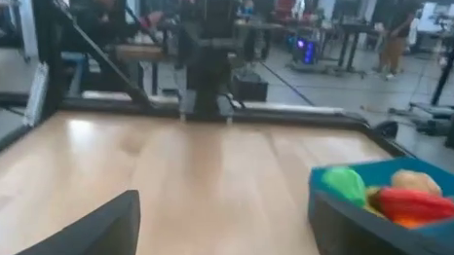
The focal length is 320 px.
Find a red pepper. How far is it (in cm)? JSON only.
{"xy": [427, 207], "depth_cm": 33.9}
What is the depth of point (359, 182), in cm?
36.7
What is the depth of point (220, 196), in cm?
45.1
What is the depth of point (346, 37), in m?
4.374
